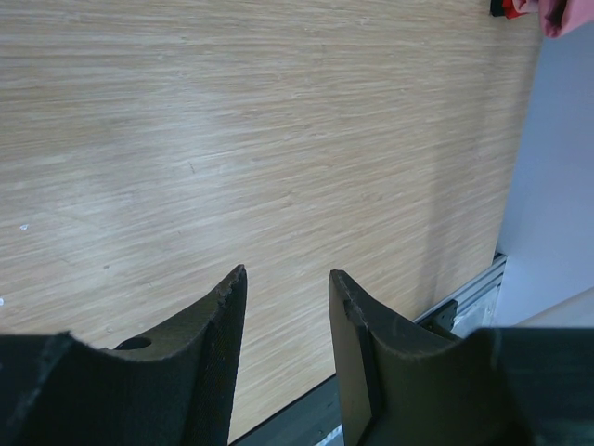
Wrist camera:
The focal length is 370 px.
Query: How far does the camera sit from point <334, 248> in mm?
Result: ~426mm
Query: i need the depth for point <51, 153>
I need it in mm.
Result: ~226mm
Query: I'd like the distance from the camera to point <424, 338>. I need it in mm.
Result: ~72mm
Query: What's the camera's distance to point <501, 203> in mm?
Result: ~693mm
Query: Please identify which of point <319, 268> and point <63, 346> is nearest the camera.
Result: Point <63, 346>
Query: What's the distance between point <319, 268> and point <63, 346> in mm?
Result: ~392mm
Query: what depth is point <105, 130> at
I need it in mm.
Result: ~241mm
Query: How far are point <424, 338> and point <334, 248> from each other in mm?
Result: ~354mm
